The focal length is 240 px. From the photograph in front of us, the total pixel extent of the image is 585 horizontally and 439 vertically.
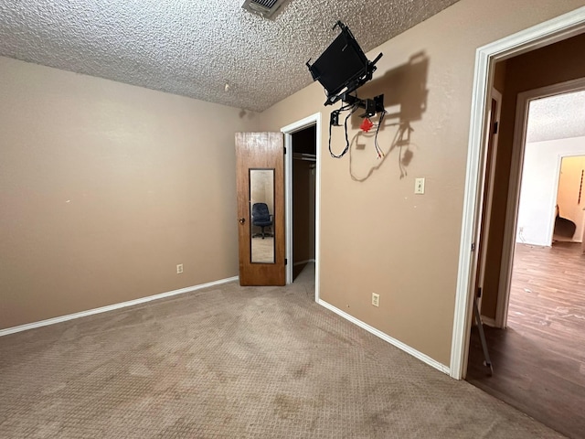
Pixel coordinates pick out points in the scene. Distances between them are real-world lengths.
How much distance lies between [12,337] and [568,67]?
5270mm

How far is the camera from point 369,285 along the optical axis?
2230 mm

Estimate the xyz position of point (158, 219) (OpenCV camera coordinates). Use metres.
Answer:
(-1.65, 0.01, 2.97)

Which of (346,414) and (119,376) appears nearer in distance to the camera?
(346,414)

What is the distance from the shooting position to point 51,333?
227 cm

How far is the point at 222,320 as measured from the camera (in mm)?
2475

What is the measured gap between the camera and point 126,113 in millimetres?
2676

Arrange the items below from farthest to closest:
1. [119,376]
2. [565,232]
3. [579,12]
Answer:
[565,232] > [119,376] > [579,12]

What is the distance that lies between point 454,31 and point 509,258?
6.58ft

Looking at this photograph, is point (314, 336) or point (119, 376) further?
point (314, 336)

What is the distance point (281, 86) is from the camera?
8.99 ft

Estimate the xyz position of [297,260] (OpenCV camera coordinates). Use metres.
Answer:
(0.09, 0.76, 4.51)

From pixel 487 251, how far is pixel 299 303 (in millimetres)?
2035

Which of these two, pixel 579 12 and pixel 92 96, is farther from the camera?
pixel 92 96

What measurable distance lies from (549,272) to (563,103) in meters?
2.56

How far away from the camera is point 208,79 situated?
2.53 metres

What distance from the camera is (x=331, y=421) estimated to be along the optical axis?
138 centimetres

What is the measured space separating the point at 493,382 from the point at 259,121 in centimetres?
382

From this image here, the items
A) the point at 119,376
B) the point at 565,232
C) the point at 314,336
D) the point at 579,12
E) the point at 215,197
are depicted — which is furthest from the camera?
the point at 565,232

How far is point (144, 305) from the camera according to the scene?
9.23ft

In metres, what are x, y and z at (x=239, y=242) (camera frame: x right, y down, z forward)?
(-0.74, 0.32, 3.33)

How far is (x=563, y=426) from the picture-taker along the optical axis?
1.35 m

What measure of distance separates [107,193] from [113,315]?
132 cm
